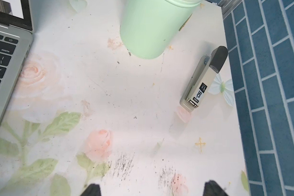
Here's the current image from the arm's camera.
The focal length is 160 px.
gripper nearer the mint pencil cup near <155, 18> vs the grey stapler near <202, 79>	the mint pencil cup
